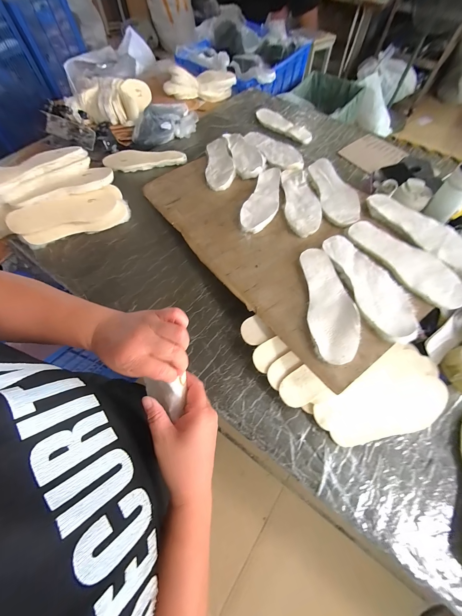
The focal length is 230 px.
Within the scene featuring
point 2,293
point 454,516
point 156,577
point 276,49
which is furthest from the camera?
point 276,49

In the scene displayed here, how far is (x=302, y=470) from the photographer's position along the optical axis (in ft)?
1.453

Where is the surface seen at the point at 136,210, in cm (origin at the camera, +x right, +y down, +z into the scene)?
(-30.8, -31.8, 76.3)

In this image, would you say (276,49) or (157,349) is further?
(276,49)

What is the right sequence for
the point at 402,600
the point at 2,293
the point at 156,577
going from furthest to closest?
the point at 402,600, the point at 2,293, the point at 156,577

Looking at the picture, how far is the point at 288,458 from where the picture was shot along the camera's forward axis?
45.5 centimetres

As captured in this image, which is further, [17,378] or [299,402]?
[299,402]

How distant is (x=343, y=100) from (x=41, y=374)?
1.885m

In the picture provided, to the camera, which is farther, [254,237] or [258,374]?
[254,237]

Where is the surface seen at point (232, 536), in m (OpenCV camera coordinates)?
(0.006, 0.940, 0.965)

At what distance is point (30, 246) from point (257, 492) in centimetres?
126.3

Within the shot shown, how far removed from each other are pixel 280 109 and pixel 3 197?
1116 mm

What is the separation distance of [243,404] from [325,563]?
4.500 ft

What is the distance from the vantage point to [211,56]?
1183mm

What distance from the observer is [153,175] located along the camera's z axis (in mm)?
835

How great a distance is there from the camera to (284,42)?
1258mm

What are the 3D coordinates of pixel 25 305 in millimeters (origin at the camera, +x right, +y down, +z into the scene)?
(-253, -4, 289)

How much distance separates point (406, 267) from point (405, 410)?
11.92 inches

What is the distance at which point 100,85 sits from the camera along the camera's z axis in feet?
2.882

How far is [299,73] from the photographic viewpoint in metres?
1.405

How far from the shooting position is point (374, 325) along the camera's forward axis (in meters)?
0.449

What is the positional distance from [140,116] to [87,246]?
57.6 centimetres

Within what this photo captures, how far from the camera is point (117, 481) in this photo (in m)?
0.218
